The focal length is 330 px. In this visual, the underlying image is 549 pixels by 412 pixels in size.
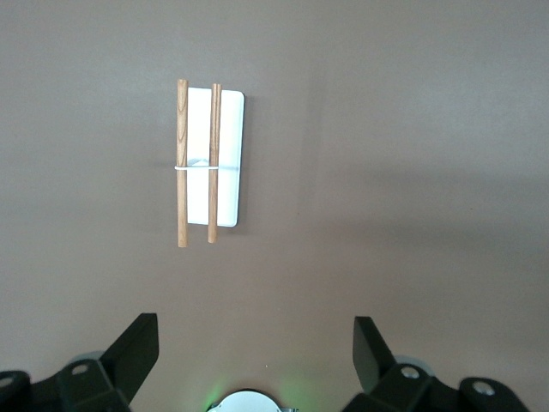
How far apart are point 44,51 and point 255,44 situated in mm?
363

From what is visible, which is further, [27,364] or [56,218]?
[27,364]

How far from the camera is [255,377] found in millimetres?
700

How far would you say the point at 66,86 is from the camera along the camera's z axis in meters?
0.577

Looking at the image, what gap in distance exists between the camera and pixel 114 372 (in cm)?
11.3

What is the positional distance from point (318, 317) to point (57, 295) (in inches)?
20.97

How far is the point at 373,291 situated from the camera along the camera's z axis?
2.112ft

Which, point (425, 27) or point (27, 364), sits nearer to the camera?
point (425, 27)

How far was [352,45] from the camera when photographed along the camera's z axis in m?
0.544

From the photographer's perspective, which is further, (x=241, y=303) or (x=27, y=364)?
(x=27, y=364)

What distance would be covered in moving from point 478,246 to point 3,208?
90.2 centimetres

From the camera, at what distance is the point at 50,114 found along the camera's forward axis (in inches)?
23.19

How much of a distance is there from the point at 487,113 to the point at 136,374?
0.637 m

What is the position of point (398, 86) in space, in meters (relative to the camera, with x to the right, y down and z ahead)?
(0.204, -0.207, 0.555)

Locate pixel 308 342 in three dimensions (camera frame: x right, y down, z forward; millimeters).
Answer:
(64, 271, 676)

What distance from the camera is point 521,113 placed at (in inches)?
21.92

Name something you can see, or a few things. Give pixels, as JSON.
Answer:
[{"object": "rack", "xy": [209, 160]}]

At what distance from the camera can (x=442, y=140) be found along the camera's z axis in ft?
1.879
